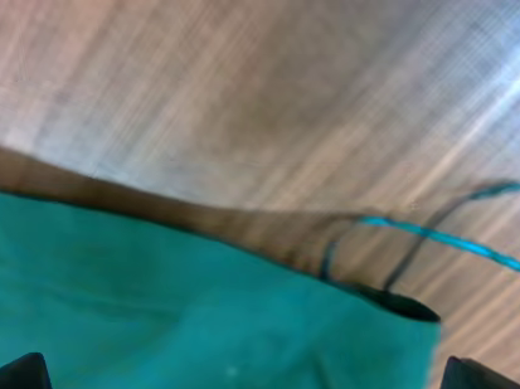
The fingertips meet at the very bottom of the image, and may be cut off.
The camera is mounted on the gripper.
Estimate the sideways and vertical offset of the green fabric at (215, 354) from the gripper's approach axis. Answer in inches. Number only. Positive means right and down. [-0.7, 2.1]
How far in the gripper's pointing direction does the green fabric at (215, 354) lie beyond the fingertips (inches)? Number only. 2.6
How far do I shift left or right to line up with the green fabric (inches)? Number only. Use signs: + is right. -0.7
